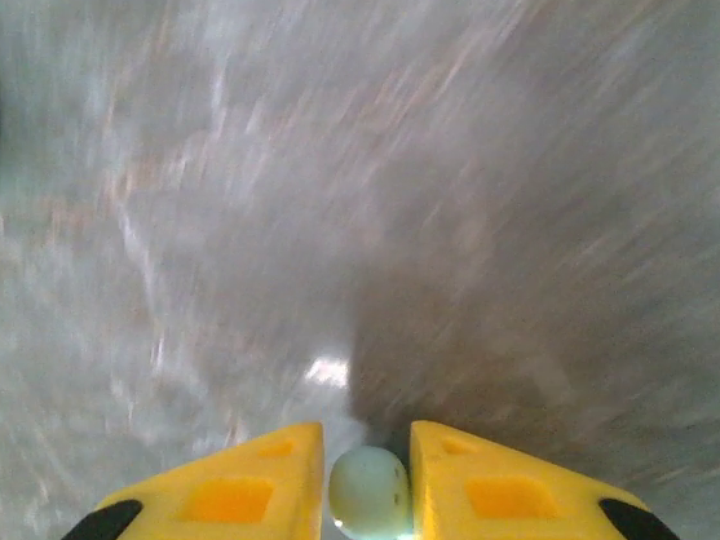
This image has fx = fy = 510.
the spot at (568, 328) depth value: 7.7 cm
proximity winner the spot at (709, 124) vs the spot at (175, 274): the spot at (709, 124)
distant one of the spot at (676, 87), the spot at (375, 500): the spot at (375, 500)
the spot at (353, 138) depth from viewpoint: 7.8 cm
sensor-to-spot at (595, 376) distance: 7.8 cm
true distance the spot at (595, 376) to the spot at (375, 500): 4.2 cm
